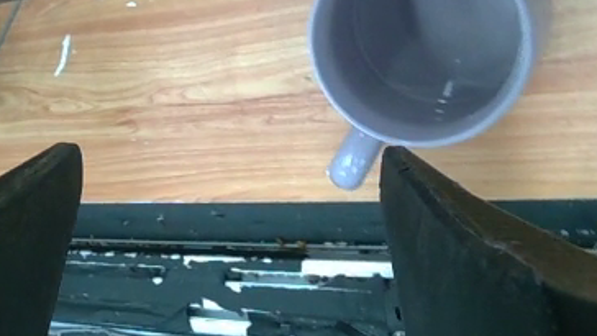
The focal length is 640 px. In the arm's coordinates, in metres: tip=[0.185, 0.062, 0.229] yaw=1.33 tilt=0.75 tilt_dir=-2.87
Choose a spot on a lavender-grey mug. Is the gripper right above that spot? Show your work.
Lavender-grey mug: pixel (430, 22)
Where the gripper would land: (407, 33)
Gap right in the picture ≈ 0.011 m
Gap up in the picture ≈ 0.006 m
Picture right, in the arm's axes = (cos(yaw), sin(yaw)) = (cos(1.33), sin(1.33)) = (0.238, 0.971)
Picture up, in the arm's axes = (-sin(yaw), cos(yaw)) = (-0.971, 0.238)
Move = gap right × picture right + gap up × picture up = 0.011 × (0.238, 0.971) + 0.006 × (-0.971, 0.238) = (-0.003, 0.012) m
New position = tip + move = (0.185, 0.062) + (-0.003, 0.012) = (0.182, 0.074) m
Length of the move = √((-0.003)² + 0.012²) = 0.012 m
Lined up (within 0.02 m)? 0.012 < 0.02, so yes
